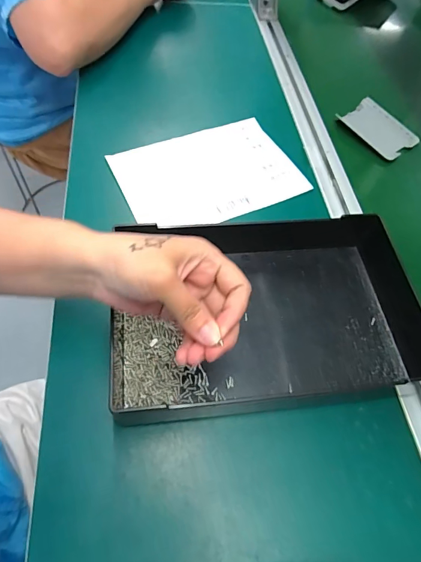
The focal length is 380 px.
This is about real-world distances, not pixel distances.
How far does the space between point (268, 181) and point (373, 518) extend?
1.132 feet

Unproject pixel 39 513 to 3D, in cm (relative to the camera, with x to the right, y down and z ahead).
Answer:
(-11.9, 16.2, 27.2)

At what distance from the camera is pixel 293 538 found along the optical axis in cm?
28.0

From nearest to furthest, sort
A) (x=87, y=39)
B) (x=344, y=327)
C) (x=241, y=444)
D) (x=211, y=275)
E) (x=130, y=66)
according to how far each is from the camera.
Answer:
(x=211, y=275) < (x=241, y=444) < (x=344, y=327) < (x=87, y=39) < (x=130, y=66)

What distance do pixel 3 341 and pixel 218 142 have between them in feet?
2.806

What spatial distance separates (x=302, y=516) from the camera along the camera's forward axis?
11.32 inches

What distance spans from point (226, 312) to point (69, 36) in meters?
0.448

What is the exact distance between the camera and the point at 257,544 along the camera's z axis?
0.906 ft

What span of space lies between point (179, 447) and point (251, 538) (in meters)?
0.079

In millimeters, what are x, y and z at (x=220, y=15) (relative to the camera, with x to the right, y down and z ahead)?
(19, -482, 670)

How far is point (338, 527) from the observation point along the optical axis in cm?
28.3

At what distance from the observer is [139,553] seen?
0.266 metres

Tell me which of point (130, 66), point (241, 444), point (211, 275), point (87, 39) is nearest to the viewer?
point (211, 275)

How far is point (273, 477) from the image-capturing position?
300mm

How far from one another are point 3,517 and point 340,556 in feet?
0.969

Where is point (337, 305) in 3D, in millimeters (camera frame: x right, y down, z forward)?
(122, 23, 367)

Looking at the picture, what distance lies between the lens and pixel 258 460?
0.305 meters

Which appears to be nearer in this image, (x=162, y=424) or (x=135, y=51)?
(x=162, y=424)

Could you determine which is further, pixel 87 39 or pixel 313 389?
pixel 87 39

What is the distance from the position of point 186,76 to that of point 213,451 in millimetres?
571

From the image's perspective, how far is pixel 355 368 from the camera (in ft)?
1.095

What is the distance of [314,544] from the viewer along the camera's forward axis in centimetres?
27.8

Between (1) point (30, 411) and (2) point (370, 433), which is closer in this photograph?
(2) point (370, 433)
